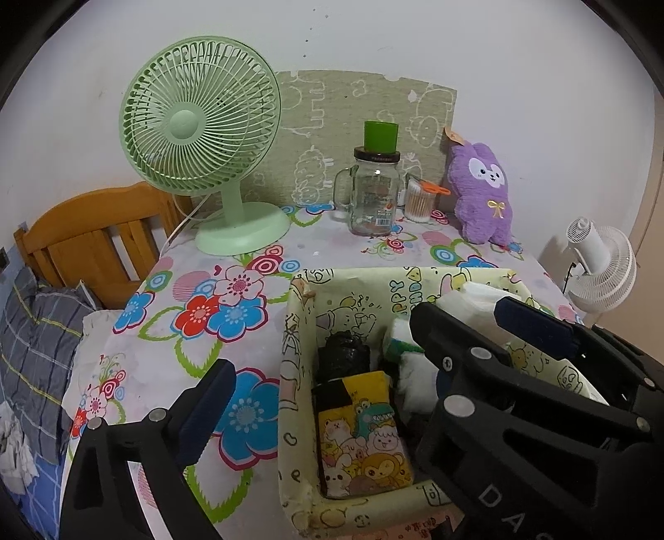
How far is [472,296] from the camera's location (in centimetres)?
16.7

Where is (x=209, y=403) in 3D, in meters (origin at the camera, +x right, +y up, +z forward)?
(-0.047, -0.043, 0.081)

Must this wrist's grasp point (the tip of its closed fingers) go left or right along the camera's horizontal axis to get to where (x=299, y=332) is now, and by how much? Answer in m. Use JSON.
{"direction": "left", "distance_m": 0.020}

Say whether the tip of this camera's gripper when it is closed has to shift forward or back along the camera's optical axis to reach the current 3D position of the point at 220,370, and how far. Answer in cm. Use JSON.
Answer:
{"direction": "back", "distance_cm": 3.5}

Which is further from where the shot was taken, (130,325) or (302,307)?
(130,325)

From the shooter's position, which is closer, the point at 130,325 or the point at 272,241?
the point at 130,325

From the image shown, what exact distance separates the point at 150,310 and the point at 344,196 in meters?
0.404

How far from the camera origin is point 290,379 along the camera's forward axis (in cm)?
11.8

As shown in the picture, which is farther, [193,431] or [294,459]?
[294,459]

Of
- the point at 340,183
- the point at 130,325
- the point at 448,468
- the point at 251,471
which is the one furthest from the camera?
the point at 340,183

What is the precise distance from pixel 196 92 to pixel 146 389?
31.5 centimetres

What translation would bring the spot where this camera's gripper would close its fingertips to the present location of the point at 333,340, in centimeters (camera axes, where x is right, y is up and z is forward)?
(0.0, -0.3, 6.0)

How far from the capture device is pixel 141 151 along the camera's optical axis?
0.216m

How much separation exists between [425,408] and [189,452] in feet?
0.417

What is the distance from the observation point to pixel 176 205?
0.429m

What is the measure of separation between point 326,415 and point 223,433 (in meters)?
0.105

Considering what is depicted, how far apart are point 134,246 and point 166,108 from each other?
46.4 cm

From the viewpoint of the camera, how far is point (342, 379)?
15.0 centimetres

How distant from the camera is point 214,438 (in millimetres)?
172

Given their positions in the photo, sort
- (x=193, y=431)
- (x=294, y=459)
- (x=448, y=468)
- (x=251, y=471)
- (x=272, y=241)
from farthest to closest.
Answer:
1. (x=272, y=241)
2. (x=251, y=471)
3. (x=294, y=459)
4. (x=193, y=431)
5. (x=448, y=468)

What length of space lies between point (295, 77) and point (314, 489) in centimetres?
54.4

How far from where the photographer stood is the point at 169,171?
24.1 centimetres

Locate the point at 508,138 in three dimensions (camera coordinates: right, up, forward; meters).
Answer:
(0.403, 0.350, 0.411)

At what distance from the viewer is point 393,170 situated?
1.145 feet

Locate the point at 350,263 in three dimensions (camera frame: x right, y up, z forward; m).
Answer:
(0.022, 0.037, 0.359)

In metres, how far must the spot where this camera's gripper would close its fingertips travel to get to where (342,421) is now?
0.043

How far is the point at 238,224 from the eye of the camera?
401mm
